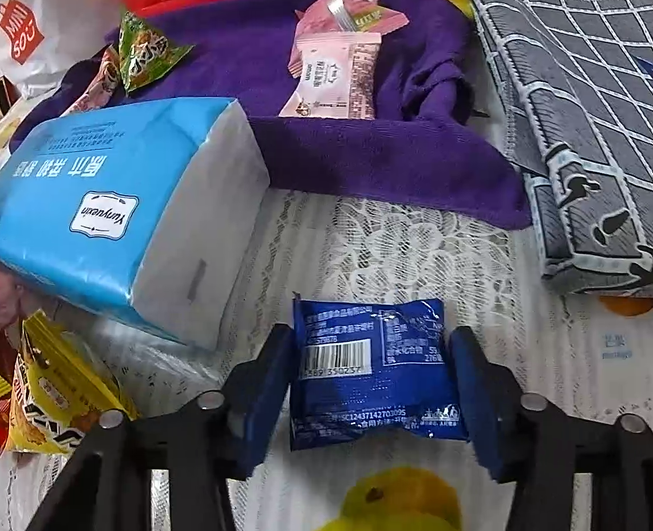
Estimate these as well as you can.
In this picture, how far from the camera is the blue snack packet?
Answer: approximately 4.1 inches
